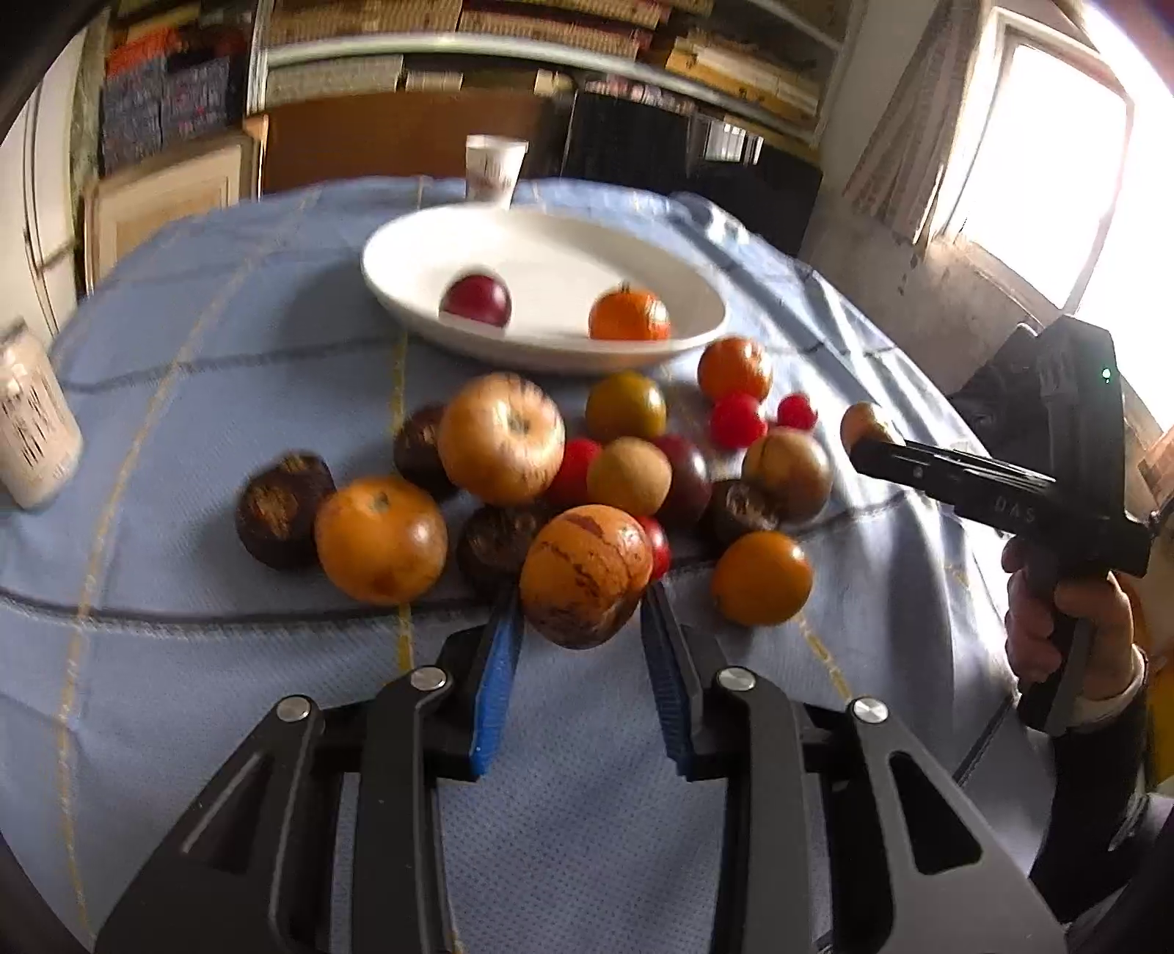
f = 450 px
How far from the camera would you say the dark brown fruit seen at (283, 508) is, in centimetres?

It's 13.5 centimetres away.

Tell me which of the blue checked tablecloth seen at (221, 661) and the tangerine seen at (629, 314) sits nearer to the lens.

the blue checked tablecloth

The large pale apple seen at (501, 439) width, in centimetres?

The large pale apple seen at (501, 439): about 4.4 centimetres.

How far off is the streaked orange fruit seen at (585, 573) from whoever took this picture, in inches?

Approximately 4.1 inches.

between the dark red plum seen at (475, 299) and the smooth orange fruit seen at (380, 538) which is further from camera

It would be the dark red plum.

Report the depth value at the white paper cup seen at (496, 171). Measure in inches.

It's roughly 16.2 inches from the lens.

